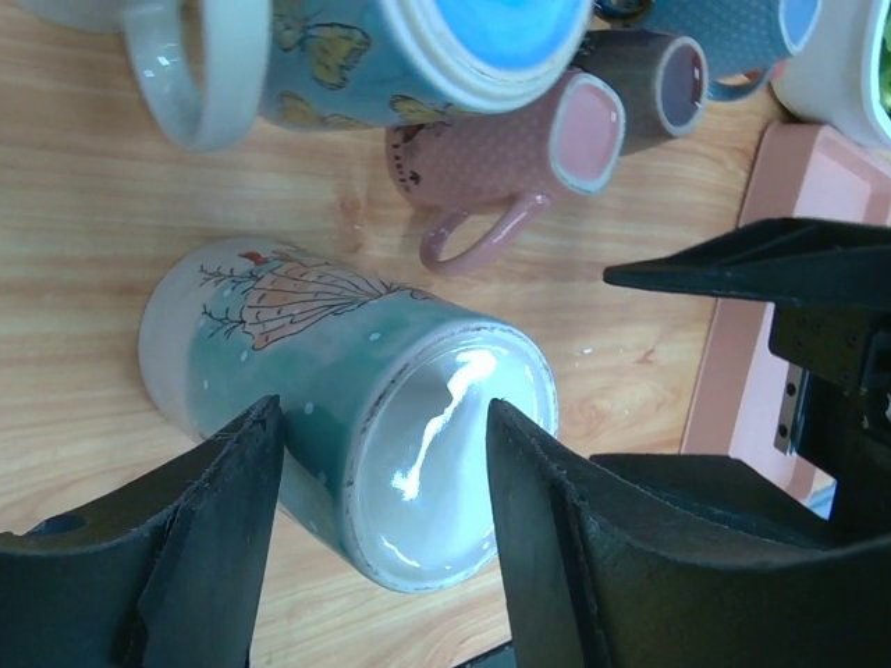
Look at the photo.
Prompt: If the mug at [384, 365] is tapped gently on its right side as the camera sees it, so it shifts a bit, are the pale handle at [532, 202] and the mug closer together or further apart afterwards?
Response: Further apart

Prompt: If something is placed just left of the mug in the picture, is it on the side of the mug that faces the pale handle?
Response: No

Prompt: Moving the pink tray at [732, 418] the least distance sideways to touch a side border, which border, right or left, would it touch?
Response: Right

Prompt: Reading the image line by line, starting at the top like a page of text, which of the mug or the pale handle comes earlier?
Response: The pale handle

